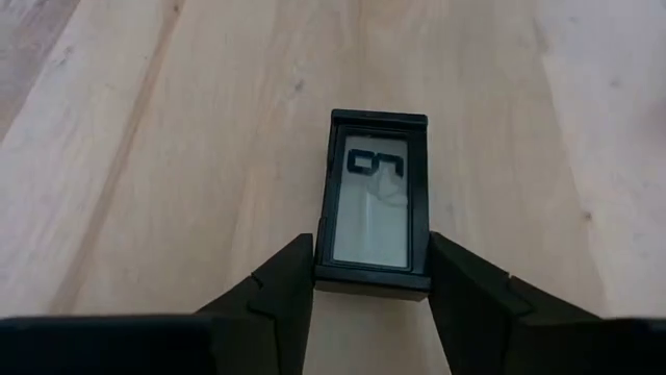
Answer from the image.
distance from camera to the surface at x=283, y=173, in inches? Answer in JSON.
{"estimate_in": 5.1}
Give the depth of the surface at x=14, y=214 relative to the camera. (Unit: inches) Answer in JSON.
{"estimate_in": 4.5}
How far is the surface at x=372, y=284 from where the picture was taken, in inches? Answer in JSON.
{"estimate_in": 3.6}
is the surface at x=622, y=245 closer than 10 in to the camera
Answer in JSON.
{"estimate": true}
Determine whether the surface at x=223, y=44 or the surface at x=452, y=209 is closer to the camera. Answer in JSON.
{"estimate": "surface at x=452, y=209"}
